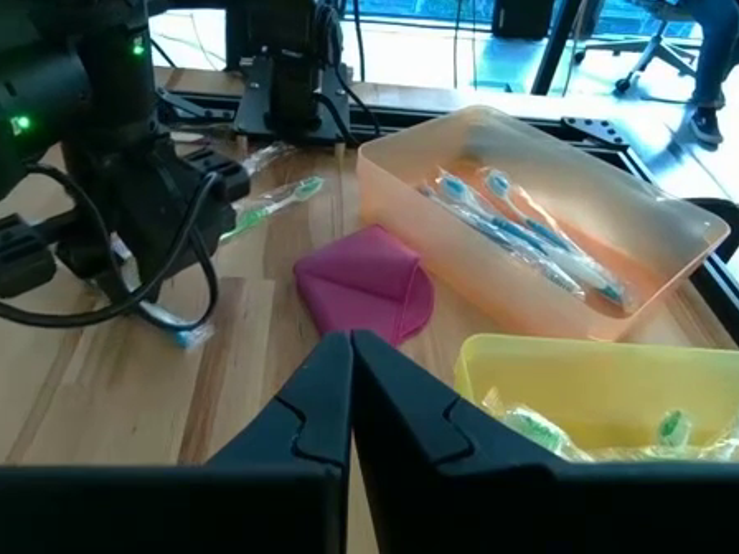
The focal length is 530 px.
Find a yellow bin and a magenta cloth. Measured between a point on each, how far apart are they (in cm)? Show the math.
Yellow bin: pixel (604, 388), depth ≈ 32.3 cm
Magenta cloth: pixel (367, 291), depth ≈ 41.2 cm
Difference in the image plane ≈ 14.6 cm
Depth difference = 41.2 - 32.3 = 8.9 cm
Straight-line distance = √(difference in the image plane² + depth difference²) = √(14.6² + 8.9²) = 17.1 cm
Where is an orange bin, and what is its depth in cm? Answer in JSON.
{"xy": [645, 231], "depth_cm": 46.9}
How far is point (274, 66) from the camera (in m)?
0.56
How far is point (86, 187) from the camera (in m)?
0.30
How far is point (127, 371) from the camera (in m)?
0.35
